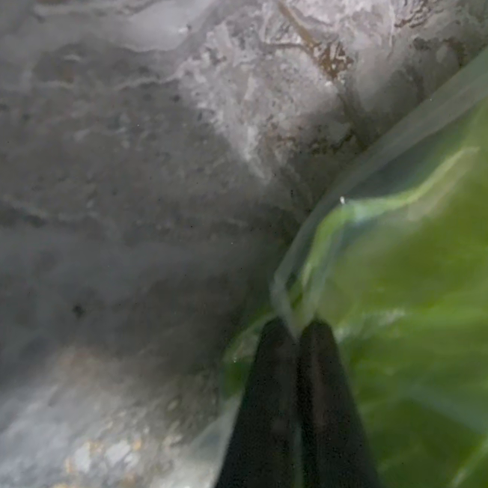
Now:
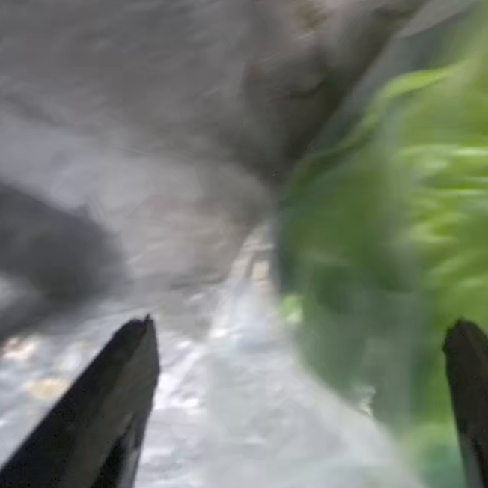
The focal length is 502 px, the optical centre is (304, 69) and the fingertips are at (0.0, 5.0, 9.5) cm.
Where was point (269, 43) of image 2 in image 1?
[285, 99]
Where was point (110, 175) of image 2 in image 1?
[108, 268]
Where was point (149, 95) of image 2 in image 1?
[147, 177]
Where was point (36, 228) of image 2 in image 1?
[26, 336]
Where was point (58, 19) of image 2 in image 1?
[29, 115]
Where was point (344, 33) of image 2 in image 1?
[377, 73]
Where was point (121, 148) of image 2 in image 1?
[119, 237]
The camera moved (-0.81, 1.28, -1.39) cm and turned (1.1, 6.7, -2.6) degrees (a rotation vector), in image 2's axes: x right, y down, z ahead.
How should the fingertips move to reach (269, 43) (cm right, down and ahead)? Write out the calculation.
In image 1: (285, 99)
Lens distortion: small
Without the rotation = (285, 99) rotated by (-1.1, -6.7, 2.6) degrees = (224, 107)
Parallax in y = 107 - 43 = 64 px
Pixels from centre = 107 - 69 = 38 px
Depth = (focal length * move down - pixels from centre * move ahead) / parallax = (502 * 1.28 - 38 * (-1.39)) / 64 = (642.56 - (-52.82)) / 64 = 695.38 / 64 = 10.9 cm
Right of the camera = (x - centre x) * depth / focal length = (269 - 304) * 10.9 / 502 = -0.8 cm
Down from the camera = (y - centre y) * depth / focal length = (43 - 69) * 10.9 / 502 = -0.6 cm
From the fingertips = (right, down, depth) - fingertips = (-0.8, -0.6, 10.9) - (0.0, 5.0, 9.5) = (-0.8, -5.6, 1.4) cm
Would the fingertips close on that exact spot? no
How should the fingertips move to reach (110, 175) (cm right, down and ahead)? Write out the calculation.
In image 1: (108, 268)
Lens distortion: small
Without the rotation = (108, 268) rotated by (-1.1, -6.7, 2.6) degrees = (25, 280)
Parallax in y = 280 - 175 = 105 px
Pixels from centre = 280 - 69 = 211 px
Depth = (focal length * move down - pixels from centre * move ahead) / parallax = (502 * 1.28 - 211 * (-1.39)) / 105 = (642.56 - (-293.29)) / 105 = 935.85 / 105 = 8.9 cm
Right of the camera = (x - centre x) * depth / focal length = (110 - 304) * 8.9 / 502 = -3.4 cm
Down from the camera = (y - centre y) * depth / focal length = (175 - 69) * 8.9 / 502 = 1.9 cm
From the fingertips = (right, down, depth) - fingertips = (-3.4, 1.9, 8.9) - (0.0, 5.0, 9.5) = (-3.4, -3.1, -0.6) cm
Would the fingertips close on that exact spot? no
